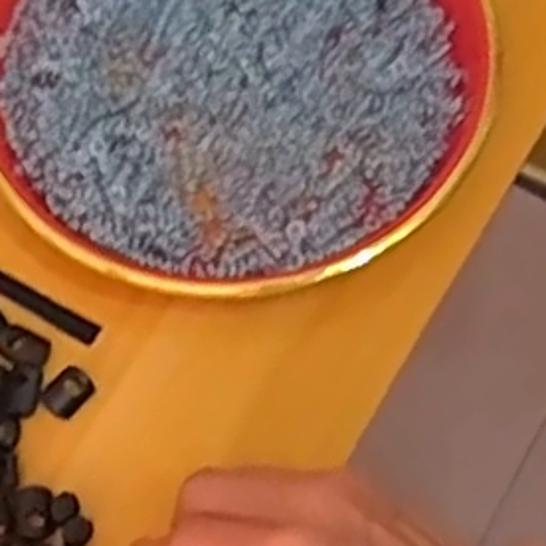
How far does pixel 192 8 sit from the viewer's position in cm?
50.0

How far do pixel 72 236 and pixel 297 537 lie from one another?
17.5 cm

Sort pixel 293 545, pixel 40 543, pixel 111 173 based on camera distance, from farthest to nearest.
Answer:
pixel 111 173 > pixel 40 543 > pixel 293 545

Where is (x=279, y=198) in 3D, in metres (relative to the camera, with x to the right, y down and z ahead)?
(0.003, -0.030, 0.470)

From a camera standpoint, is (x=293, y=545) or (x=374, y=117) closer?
(x=293, y=545)

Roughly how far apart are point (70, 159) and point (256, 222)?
0.082 meters

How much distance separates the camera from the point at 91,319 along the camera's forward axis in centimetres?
46.3

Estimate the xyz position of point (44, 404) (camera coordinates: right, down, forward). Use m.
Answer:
(-0.091, 0.052, 0.444)

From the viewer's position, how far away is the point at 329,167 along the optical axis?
0.474 m

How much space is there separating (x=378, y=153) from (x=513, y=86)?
2.77 inches

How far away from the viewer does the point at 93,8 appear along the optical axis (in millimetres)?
501

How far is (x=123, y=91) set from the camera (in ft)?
1.602

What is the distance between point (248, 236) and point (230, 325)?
37mm

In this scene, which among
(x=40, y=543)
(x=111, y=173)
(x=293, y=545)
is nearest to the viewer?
(x=293, y=545)

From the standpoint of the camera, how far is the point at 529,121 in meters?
0.495

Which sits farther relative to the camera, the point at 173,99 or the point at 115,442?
the point at 173,99

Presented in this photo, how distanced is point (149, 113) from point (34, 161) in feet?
0.172

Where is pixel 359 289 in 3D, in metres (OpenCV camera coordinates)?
(0.034, 0.007, 0.454)

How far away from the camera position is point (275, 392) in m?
0.447

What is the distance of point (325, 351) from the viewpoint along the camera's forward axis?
450 mm

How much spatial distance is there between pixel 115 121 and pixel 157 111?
18 mm

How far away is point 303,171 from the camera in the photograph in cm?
47.3

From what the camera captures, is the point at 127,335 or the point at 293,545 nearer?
the point at 293,545
